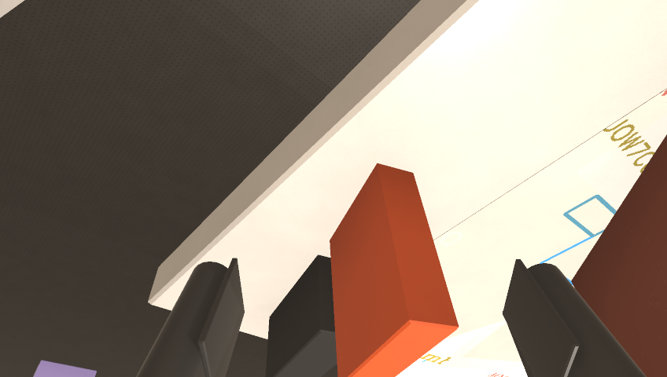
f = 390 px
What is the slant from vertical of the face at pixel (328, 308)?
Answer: ~0°
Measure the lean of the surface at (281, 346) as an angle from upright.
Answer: ~0°
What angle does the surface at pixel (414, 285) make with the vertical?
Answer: ~0°
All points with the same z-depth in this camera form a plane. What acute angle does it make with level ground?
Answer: ~45°
